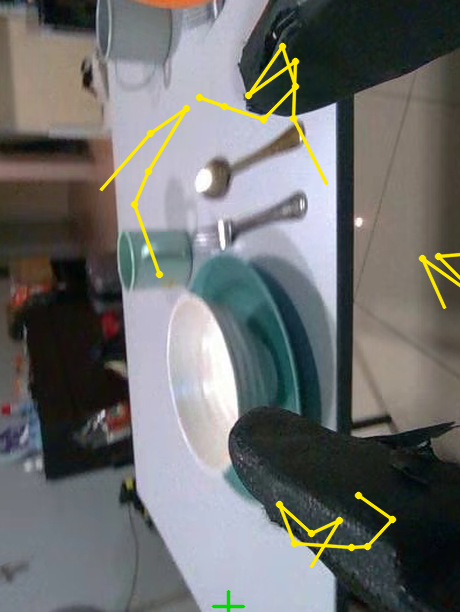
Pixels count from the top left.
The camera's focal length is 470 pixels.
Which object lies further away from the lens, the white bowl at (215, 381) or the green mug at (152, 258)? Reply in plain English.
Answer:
Depth comparison of the white bowl at (215, 381) and the green mug at (152, 258): the farther is the green mug.
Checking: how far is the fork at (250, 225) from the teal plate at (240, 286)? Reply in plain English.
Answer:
The actual distance between the fork at (250, 225) and the teal plate at (240, 286) is close to 6.1 cm.
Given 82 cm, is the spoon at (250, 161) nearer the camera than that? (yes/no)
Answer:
Yes
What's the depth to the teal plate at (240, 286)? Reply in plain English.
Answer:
From where the picture was taken, the teal plate at (240, 286) is about 43.9 cm away.
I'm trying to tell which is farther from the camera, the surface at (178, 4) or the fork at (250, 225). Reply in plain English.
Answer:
In terms of distance to the camera, between the surface at (178, 4) and the fork at (250, 225) the larger belongs to the fork at (250, 225).
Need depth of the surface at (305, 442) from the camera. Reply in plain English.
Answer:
The distance between the lens and the surface at (305, 442) is 8.5 cm.
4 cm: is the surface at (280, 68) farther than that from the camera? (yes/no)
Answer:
Yes
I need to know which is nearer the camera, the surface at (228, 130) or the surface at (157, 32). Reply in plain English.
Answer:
Of the surface at (228, 130) and the surface at (157, 32), nearest the camera position is the surface at (228, 130).
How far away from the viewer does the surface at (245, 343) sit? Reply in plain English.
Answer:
From the viewpoint of this photo, the surface at (245, 343) is 37.9 cm away.
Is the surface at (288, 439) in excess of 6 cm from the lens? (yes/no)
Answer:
Yes
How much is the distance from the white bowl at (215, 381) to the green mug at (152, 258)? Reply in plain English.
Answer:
distance from the white bowl at (215, 381) to the green mug at (152, 258) is roughly 18.3 cm
